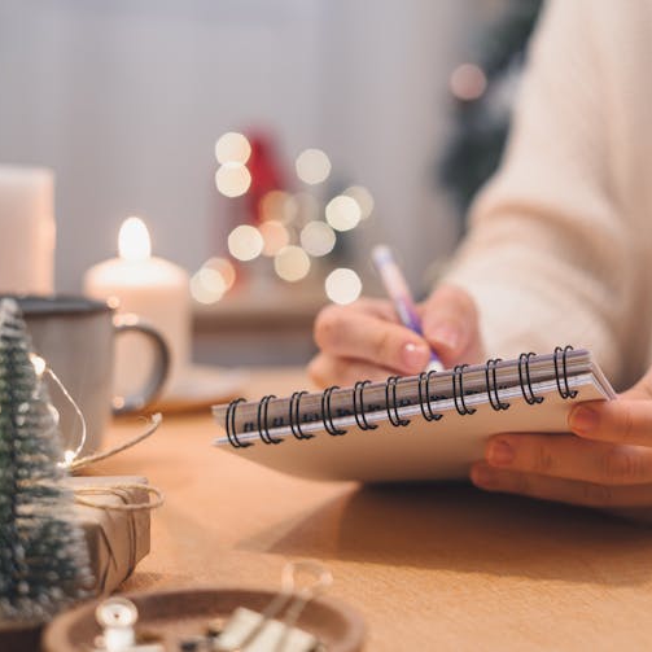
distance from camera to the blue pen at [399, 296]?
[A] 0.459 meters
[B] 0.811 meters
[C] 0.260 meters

[B] 0.811 meters

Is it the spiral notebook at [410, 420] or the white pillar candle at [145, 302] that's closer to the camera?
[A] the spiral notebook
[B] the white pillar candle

[A] the spiral notebook

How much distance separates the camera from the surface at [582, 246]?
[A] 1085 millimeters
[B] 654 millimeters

[A] 1085 millimeters

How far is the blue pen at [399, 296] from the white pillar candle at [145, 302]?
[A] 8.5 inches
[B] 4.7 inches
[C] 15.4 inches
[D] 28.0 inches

[A] 8.5 inches

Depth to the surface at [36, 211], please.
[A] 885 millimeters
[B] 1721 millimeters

[A] 885 millimeters

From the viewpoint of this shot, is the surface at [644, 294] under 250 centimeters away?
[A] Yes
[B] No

[A] Yes

